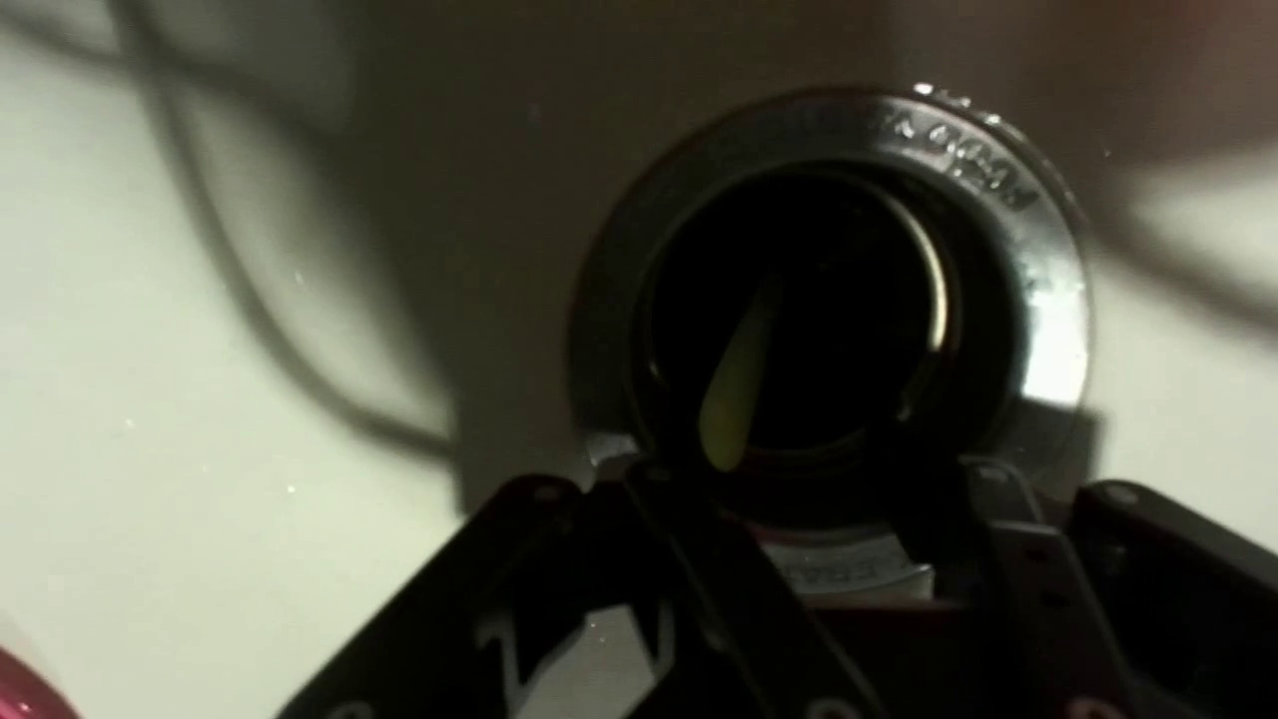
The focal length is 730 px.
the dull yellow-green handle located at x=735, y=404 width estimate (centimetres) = 1.1
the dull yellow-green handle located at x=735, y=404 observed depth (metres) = 0.168
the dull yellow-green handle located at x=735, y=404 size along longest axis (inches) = 1.6
